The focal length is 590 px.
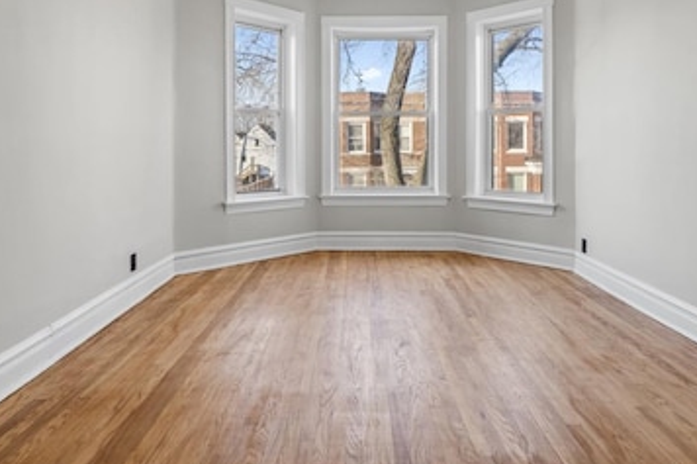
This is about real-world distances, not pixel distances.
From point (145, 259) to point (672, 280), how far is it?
3.29 metres

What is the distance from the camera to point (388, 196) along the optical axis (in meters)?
5.72

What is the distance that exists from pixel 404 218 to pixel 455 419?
3.60m

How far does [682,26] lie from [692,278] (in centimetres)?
137

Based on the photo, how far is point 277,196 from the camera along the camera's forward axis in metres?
5.40

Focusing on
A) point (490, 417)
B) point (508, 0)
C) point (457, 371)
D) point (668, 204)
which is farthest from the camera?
point (508, 0)

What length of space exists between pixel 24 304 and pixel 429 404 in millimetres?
1754

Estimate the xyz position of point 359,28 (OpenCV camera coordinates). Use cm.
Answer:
(11, -198, 553)

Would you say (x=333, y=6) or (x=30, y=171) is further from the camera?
(x=333, y=6)

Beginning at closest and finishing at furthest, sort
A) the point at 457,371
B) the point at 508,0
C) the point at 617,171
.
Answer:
the point at 457,371 → the point at 617,171 → the point at 508,0

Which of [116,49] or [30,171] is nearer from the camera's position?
[30,171]

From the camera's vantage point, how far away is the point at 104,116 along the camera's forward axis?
336cm

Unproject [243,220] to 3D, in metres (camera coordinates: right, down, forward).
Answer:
(-0.90, -0.12, 5.14)

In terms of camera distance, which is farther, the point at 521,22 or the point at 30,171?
the point at 521,22

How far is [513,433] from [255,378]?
1.10 meters

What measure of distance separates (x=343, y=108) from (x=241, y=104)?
1052 millimetres

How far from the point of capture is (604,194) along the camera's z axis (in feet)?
13.9

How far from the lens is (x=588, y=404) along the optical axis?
2.37 meters

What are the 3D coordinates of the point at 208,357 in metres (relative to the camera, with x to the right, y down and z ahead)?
(-0.66, 0.58, 2.93)

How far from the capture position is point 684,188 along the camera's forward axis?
316cm

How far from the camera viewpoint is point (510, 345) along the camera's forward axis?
3.07 metres

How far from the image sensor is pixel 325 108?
5600 mm

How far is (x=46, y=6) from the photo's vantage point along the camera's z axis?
266 cm
